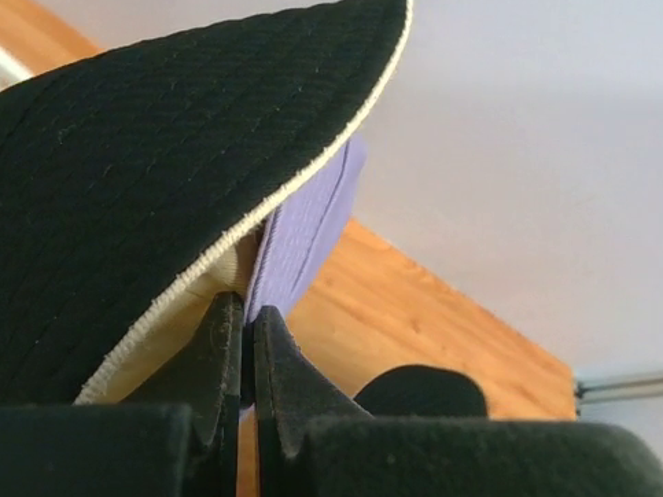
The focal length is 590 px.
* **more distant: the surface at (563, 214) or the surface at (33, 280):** surface at (563, 214)
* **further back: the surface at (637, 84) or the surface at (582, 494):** surface at (637, 84)
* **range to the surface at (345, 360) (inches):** 24.9
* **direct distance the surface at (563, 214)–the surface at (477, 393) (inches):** 10.2
